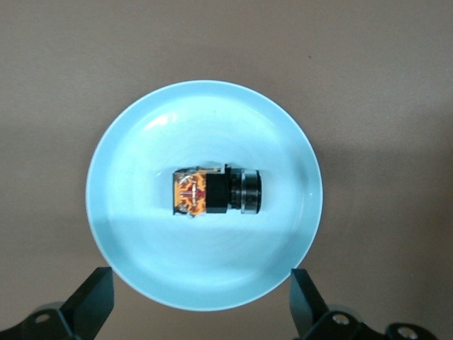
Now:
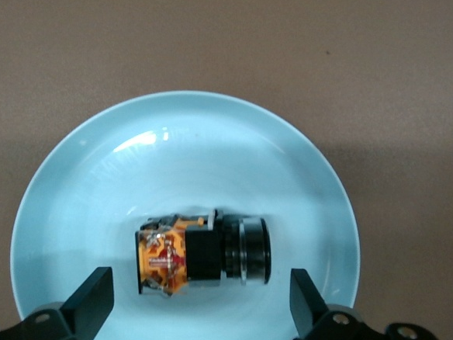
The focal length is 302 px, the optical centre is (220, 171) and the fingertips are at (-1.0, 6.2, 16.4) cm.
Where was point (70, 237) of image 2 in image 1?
[123, 179]
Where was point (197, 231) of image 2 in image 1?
[214, 175]
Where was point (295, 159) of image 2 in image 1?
[283, 132]
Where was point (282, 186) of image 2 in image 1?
[273, 151]
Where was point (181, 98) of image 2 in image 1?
[204, 85]
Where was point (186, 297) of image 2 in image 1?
[204, 218]
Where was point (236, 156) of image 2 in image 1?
[242, 128]
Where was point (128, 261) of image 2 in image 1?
[163, 196]
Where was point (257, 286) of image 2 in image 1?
[251, 214]
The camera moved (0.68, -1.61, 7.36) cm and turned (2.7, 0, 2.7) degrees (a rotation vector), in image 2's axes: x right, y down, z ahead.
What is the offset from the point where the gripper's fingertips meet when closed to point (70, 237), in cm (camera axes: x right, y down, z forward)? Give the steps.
Same point in image 1: (123, 179)
Lens distortion: small
With the camera's turn undone = (123, 179) rotated by (-2.7, 0, -2.7) degrees = (124, 198)
Disparity in x = 124 - 70 = 54 px
Pixels from centre = 124 - 220 = -96 px
Depth = (focal length × move right - pixels from centre × move ahead) / disparity = (302 × 0.68 - (-96) × 7.36) / 54 = (205.36 - (-706.56)) / 54 = 911.92 / 54 = 16.9 cm
Right of the camera = (x - centre x) × depth / focal length = (70 - 220) × 16.9 / 302 = -8.4 cm
Down from the camera = (y - centre y) × depth / focal length = (237 - 171) × 16.9 / 302 = 3.7 cm
Offset = (right, down, depth) - fingertips = (-8.4, 3.7, 16.9) - (-1.0, 6.2, 16.4) = (-7.4, -2.5, 0.5) cm
Would the fingertips close on that exact spot? no
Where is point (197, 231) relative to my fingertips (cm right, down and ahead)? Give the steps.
Same point in image 1: (214, 175)
Lens distortion: small
With the camera's turn undone = (214, 175) rotated by (-2.7, 0, -2.7) degrees = (215, 190)
Disparity in y = 190 - 231 = -41 px
Pixels from centre = 190 - 171 = 19 px
Depth = (focal length × move down - pixels from centre × move ahead) / disparity = (302 × (-1.61) - 19 × 7.36) / (-41) = (-486.22 - 139.84) / (-41) = -626.06 / (-41) = 15.3 cm
Right of the camera = (x - centre x) × depth / focal length = (197 - 220) × 15.3 / 302 = -1.2 cm
Down from the camera = (y - centre y) × depth / focal length = (231 - 171) × 15.3 / 302 = 3.0 cm
Offset = (right, down, depth) - fingertips = (-1.2, 3.0, 15.3) - (-1.0, 6.2, 16.4) = (-0.2, -3.2, -1.1) cm
Would the fingertips close on that exact spot? no
